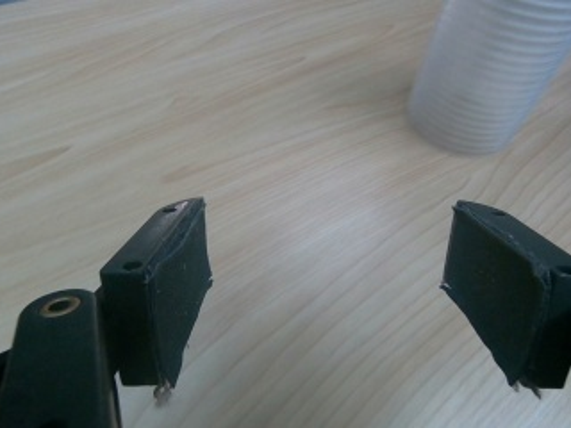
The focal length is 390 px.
Operator: cups visible?
Robot: Yes.
Operator: Tell me how much more distant the spot at pixel (286, 330) is than the spot at pixel (550, 311). I need it in inches. Roughly is fine. Number only.
Robot: 4
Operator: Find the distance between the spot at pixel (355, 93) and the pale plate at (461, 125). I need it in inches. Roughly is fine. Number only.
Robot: Not in frame.
Operator: Depth estimate for the spot at pixel (179, 113), please. I need it in inches. Roughly is fine. Number only.
Robot: 10
